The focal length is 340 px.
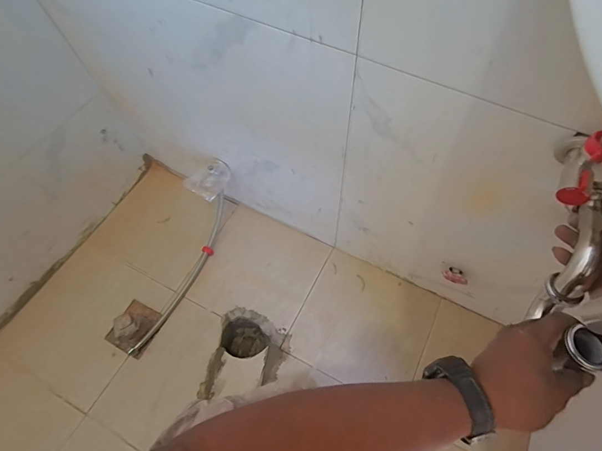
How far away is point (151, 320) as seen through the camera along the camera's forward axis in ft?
2.81

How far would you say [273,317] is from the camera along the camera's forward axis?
0.84 m

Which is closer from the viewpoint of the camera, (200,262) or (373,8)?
(373,8)

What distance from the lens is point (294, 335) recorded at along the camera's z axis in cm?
81.5

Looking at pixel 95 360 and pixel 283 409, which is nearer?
pixel 283 409

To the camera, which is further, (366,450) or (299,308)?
(299,308)

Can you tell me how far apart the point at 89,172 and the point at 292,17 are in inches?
28.72

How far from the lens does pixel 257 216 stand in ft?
3.18

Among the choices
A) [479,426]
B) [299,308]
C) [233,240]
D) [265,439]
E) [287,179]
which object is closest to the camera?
[265,439]

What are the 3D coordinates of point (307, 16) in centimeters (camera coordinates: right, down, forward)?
(0.8, -24.0, 39.3)

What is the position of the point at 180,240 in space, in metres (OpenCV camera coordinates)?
(-0.325, 0.042, 0.955)

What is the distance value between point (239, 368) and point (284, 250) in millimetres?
309

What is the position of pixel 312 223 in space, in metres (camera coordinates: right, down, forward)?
(0.030, -0.005, 0.855)

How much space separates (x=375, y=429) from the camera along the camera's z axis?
26.2cm

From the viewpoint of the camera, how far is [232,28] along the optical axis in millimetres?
467

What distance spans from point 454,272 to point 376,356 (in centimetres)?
27.0

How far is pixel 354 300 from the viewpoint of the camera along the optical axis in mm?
840

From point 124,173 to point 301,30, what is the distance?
0.76 metres

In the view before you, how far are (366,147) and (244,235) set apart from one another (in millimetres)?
516

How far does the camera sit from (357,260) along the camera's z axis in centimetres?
89.1

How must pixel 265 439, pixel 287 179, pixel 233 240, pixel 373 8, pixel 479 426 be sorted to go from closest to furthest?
pixel 265 439 → pixel 479 426 → pixel 373 8 → pixel 287 179 → pixel 233 240

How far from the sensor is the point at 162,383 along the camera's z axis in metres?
0.81

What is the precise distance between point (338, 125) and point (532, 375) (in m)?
0.40
